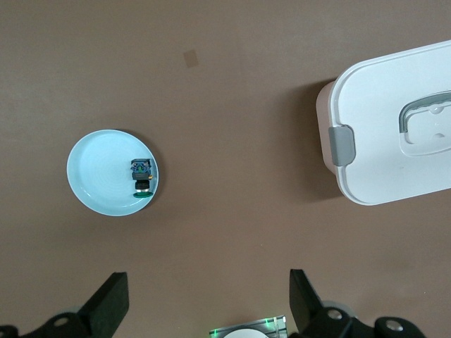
the blue plate at (99, 161) - width = 18.4 cm
